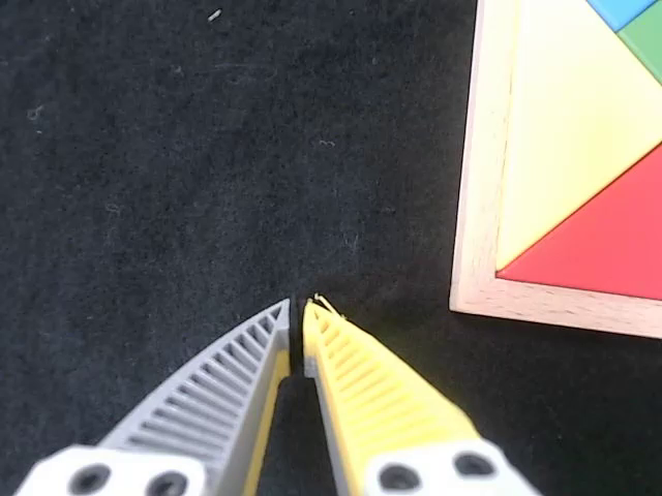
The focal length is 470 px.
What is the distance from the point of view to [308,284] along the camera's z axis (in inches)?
5.32

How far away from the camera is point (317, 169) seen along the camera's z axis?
139 millimetres

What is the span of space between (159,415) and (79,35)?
12.0 cm

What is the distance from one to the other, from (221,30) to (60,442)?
0.424ft

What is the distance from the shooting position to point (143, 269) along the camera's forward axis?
5.40 inches

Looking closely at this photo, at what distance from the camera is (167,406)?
0.288ft

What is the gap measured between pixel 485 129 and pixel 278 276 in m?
0.073

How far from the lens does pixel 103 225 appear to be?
0.455ft

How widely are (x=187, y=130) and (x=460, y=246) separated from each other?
3.43 inches

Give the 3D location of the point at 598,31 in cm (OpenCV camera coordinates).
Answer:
(8.2, -6.2, 13.8)

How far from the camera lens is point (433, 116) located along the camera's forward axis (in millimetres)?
139

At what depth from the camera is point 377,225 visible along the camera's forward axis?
0.447 feet

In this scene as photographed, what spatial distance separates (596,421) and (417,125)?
9.6 cm

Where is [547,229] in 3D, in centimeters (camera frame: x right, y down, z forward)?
(6.4, -0.3, 13.3)

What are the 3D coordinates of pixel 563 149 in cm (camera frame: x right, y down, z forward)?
(6.9, -2.6, 13.4)

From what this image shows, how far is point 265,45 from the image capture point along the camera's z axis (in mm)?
143

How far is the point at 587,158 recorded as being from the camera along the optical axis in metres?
0.134

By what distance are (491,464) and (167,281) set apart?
9.8 centimetres
